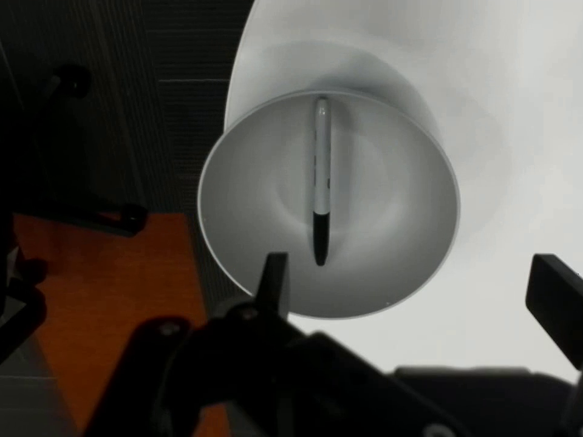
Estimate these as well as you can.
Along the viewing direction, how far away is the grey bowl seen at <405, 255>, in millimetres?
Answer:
338 millimetres
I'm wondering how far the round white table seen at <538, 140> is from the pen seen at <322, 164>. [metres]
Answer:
0.160 metres
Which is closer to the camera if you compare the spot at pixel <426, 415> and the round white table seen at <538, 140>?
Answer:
The spot at pixel <426, 415>
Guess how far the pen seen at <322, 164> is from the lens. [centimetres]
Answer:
31.7 centimetres
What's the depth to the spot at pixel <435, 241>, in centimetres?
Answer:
31.2 centimetres
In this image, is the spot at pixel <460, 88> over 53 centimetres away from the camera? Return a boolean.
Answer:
False
